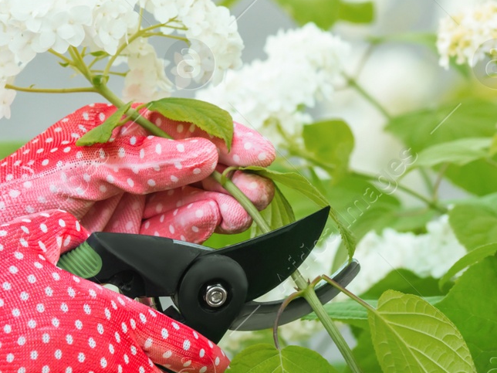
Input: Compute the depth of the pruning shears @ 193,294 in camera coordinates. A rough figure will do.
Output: ~66 centimetres
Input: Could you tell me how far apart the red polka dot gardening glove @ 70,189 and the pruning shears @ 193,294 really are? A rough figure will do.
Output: ~10 centimetres
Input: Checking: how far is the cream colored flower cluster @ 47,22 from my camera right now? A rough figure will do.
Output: ~64 centimetres
